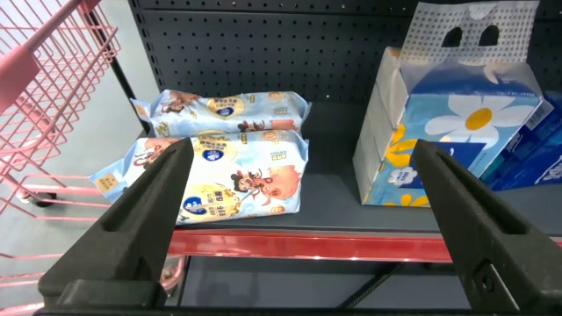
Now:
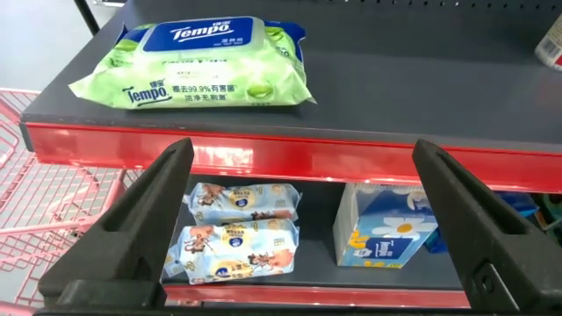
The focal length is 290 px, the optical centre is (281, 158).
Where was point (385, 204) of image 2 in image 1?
[450, 76]
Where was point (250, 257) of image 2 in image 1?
[235, 178]
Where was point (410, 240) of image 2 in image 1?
[481, 148]
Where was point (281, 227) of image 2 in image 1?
[282, 139]
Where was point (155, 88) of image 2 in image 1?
out of view
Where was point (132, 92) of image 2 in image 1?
out of view
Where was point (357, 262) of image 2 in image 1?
[392, 198]
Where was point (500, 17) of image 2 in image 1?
out of view
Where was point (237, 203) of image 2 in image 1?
[219, 112]
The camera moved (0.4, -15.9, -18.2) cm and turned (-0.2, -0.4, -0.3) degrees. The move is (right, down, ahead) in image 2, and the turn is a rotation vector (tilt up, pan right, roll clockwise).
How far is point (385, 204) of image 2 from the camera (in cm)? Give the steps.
Match in image 1: (450, 76)
Lens distortion: small
Corrected for the turn = (450, 76) rotated by (0.2, 0.4, 0.3) degrees = (453, 75)
Disparity in y = 75 − 204 = -129 px
Pixels from centre = 75 − 158 = -83 px
Depth = (focal length × move down − pixels from centre × move ahead) ÷ disparity = (290 × (-15.9) − (-83) × (-18.2)) ÷ (-129) = (-4611 − 1510.6) ÷ (-129) = -6121.6 ÷ (-129) = 47.5 cm
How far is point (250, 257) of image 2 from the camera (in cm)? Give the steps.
Match in image 1: (235, 178)
Lens distortion: small
Corrected for the turn = (235, 178) rotated by (0.2, 0.4, 0.3) degrees = (237, 177)
Disparity in y = 177 − 257 = -80 px
Pixels from centre = 177 − 158 = 19 px
Depth = (focal length × move down − pixels from centre × move ahead) ÷ disparity = (290 × (-15.9) − 19 × (-18.2)) ÷ (-80) = (-4611 − (-345.8)) ÷ (-80) = -4265.2 ÷ (-80) = 53.3 cm
